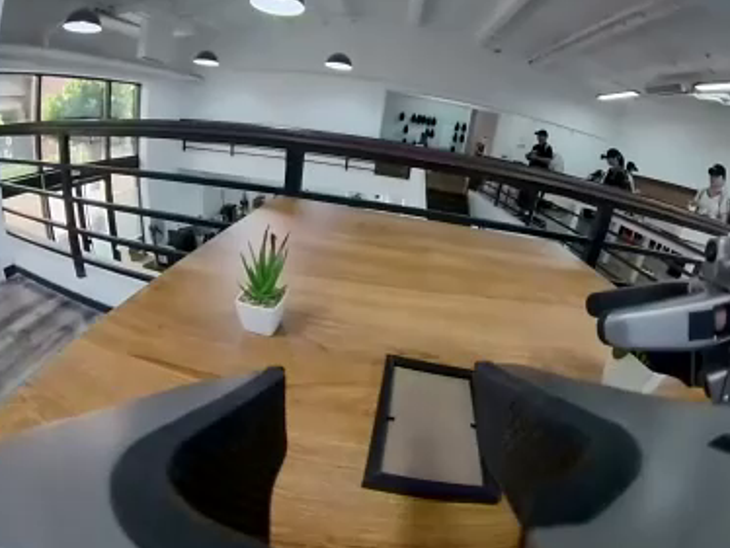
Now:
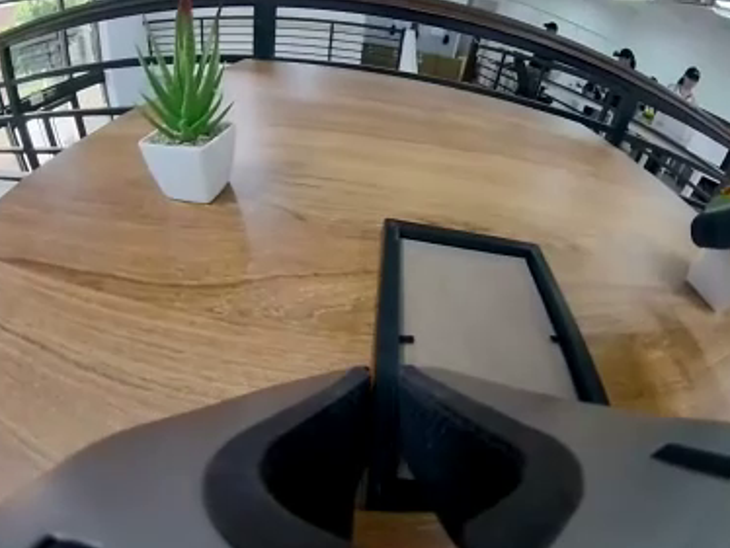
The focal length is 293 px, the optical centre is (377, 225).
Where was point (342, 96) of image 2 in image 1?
[355, 243]
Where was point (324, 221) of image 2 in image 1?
[339, 351]
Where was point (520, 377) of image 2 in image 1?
[431, 438]
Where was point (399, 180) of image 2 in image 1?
[386, 322]
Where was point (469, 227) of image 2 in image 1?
[427, 355]
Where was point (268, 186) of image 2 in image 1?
[304, 326]
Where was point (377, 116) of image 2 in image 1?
[378, 263]
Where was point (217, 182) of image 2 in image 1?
[275, 323]
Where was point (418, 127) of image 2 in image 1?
[407, 273]
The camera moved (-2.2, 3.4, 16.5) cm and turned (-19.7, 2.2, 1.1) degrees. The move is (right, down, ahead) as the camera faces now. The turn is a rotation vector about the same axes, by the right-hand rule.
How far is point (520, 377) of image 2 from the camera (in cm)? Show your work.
Match in image 1: (431, 438)
Lens distortion: too large to triangulate
Depth ≈ 12.6 cm
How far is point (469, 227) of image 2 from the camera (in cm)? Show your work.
Match in image 1: (427, 355)
Lens distortion: small
Without the rotation = (427, 355) rotated by (19.7, -2.2, -1.1) degrees = (413, 245)
Shift in x = 413 - 469 = -56 px
Pixels from centre = 413 - 377 = 36 px
Depth = (focal length × move right - pixels from centre × move ahead) / shift = (293 × (-2.2) - 36 × 16.5) / (-56) = (-644.6 - 594) / (-56) = -1238.6 / (-56) = 22.1 cm
